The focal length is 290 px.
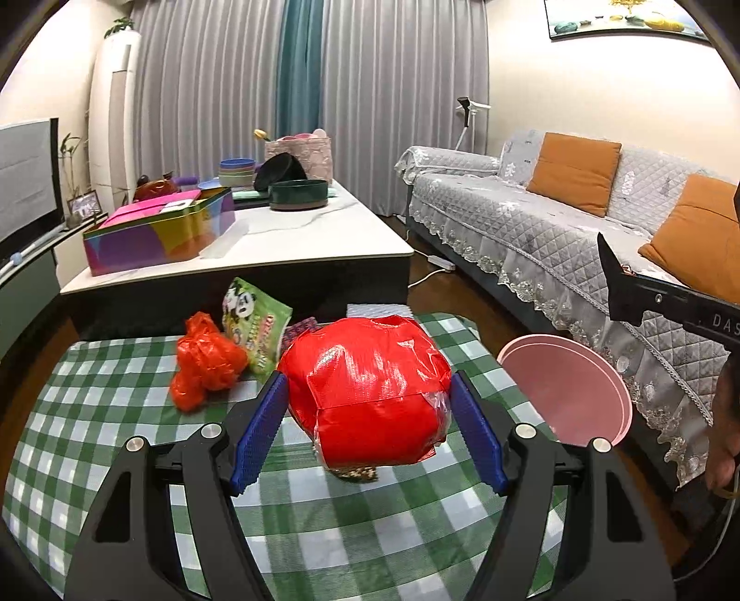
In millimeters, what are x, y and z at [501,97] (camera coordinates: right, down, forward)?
(1059, -1650, 1678)

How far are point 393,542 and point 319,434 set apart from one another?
14.2 cm

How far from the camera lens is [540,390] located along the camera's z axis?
46.3 cm

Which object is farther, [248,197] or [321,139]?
[321,139]

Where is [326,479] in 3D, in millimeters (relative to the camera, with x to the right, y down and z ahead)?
(-36, 148, 202)

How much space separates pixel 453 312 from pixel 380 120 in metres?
1.670

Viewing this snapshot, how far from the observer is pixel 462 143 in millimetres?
1971

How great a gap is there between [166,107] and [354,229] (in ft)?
7.189

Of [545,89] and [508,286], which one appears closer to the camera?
[508,286]

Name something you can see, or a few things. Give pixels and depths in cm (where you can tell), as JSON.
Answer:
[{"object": "crumpled orange-red bag", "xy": [206, 364], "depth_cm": 23.7}, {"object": "green panda packet", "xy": [252, 328], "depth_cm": 30.5}, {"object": "green checked cloth", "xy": [115, 444]}, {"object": "puffy red plastic package", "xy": [370, 393], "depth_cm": 10.7}]

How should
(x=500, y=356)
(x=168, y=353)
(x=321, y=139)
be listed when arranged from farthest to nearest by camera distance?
(x=321, y=139) → (x=500, y=356) → (x=168, y=353)

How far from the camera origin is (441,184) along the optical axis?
130.8cm

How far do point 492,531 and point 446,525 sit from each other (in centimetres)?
4.0

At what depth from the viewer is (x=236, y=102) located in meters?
1.516

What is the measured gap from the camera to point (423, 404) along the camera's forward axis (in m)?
0.106

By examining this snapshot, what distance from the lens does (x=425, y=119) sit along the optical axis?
6.293 ft

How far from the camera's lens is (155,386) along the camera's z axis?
0.263 metres

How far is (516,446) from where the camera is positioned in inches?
2.65
